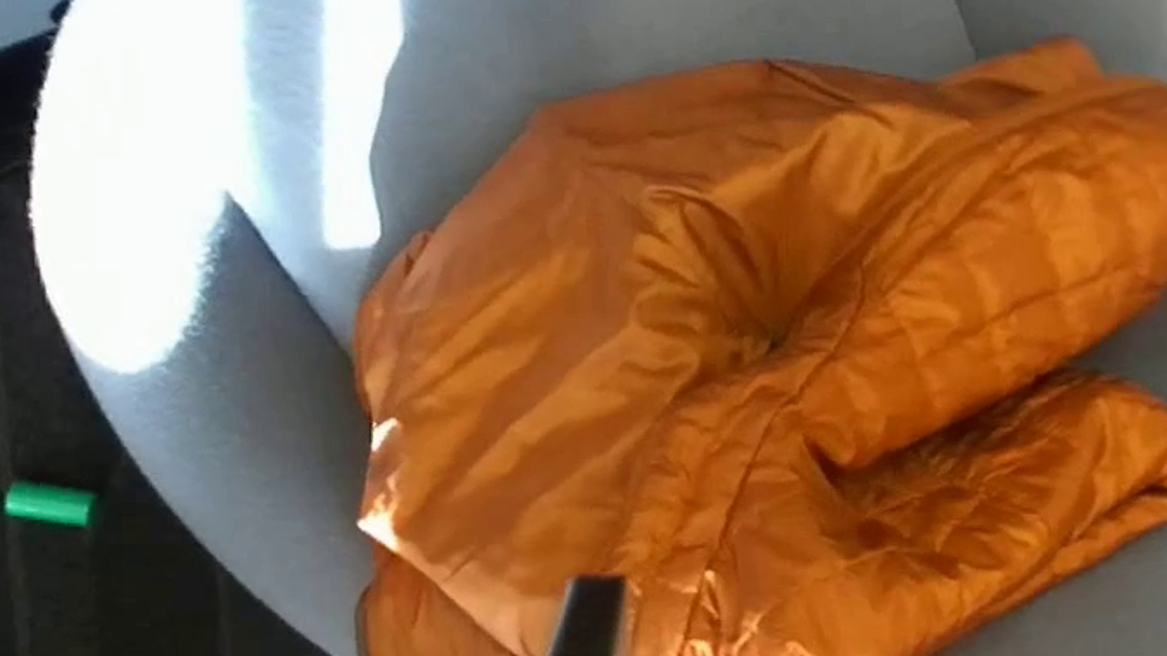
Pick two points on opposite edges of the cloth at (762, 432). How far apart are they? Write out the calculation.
True size ~ 40.7 cm
Endpoints: (366, 460), (1163, 405)
Size in pixels = sqrt((1163 - 366)**2 + (460 - 405)**2) = 799 px
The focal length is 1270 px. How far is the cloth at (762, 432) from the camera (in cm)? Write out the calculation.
Distance = focal length * true size / size in pixels = 1270 * 40.7 / 799 = 64.7 cm
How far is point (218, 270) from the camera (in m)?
0.719
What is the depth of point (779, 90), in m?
0.739
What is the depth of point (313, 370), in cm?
73.8
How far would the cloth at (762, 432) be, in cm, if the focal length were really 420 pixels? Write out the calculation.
Distance = focal length * true size / size in pixels = 420 * 40.7 / 799 = 21.4 cm
